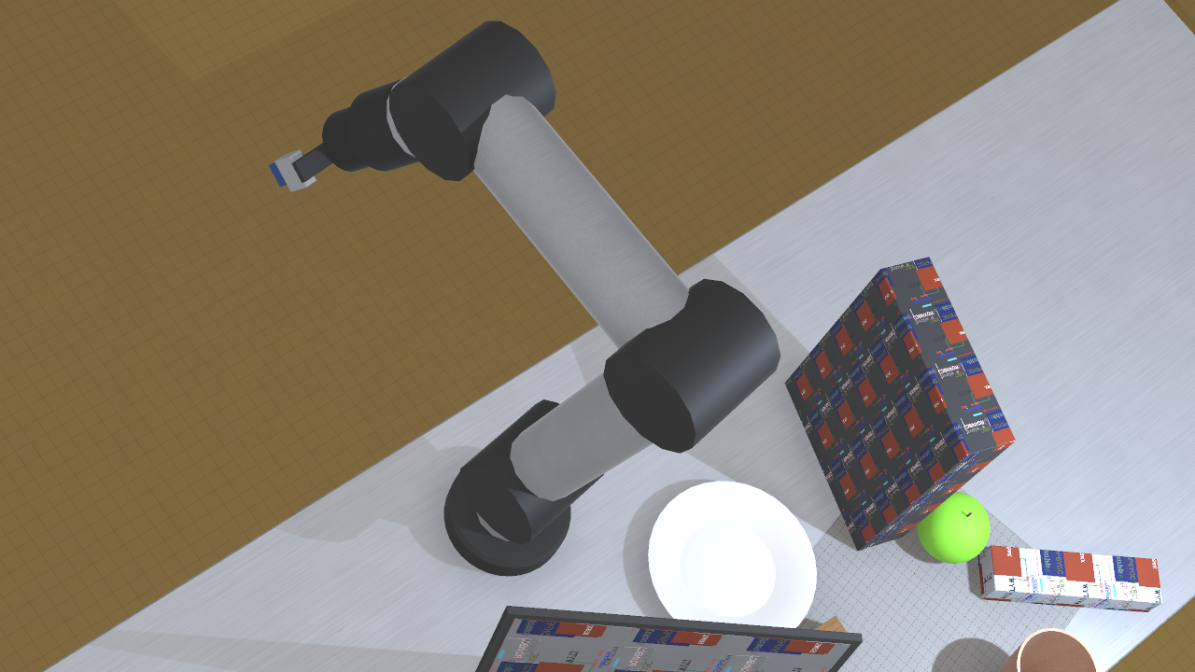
<question>what depth is the plate at (732, 557) at
1. 6.7 ft
2. 3.3 ft</question>
<answer>1</answer>
<question>which is deeper the point at (972, 541) or the point at (88, 360)
1. the point at (972, 541)
2. the point at (88, 360)</question>
<answer>2</answer>
<question>please estimate depth for the box at (897, 405)
1. 6.4 ft
2. 1.0 ft
3. 3.5 ft
4. 1.9 ft</question>
<answer>1</answer>
